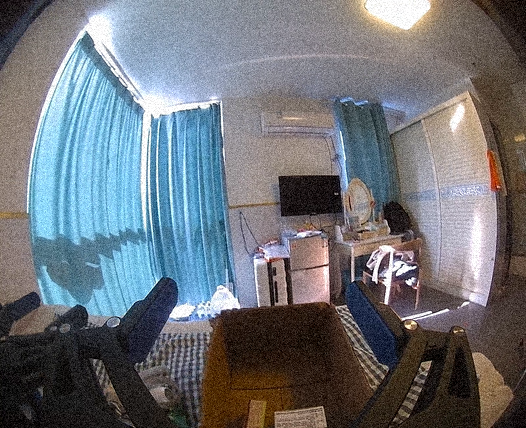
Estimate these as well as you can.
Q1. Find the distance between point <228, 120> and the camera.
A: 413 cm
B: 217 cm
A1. B

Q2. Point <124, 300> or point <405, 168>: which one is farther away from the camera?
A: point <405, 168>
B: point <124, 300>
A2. A

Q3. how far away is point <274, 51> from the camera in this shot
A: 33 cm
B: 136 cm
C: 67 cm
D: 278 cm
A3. B

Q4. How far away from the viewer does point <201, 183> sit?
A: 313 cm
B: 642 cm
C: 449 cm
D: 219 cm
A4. D

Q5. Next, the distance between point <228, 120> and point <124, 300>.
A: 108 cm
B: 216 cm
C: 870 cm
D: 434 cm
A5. B

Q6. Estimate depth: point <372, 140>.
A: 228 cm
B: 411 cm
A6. A

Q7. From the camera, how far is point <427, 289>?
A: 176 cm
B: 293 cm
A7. A

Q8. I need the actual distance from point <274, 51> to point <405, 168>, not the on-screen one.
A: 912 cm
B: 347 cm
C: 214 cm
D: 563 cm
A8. C

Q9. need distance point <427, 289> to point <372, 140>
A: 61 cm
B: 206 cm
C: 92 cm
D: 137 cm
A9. B

